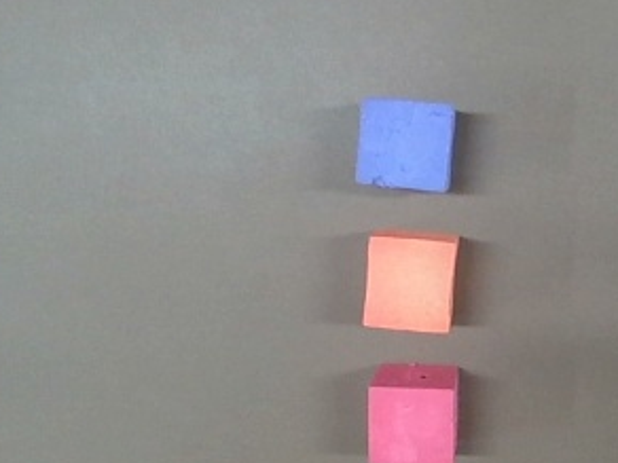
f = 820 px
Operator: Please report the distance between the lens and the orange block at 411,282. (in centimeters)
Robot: Looks like 56.1 cm.
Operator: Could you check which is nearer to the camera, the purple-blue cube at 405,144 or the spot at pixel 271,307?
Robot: The purple-blue cube at 405,144 is the nearer one.
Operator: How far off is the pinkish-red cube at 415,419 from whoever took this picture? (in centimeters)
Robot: Looks like 56.6 cm.
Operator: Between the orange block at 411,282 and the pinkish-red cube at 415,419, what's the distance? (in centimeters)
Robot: Just about 9.6 cm.
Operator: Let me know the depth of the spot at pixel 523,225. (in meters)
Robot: I'd say 0.593 m.
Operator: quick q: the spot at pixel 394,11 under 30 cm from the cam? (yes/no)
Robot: No
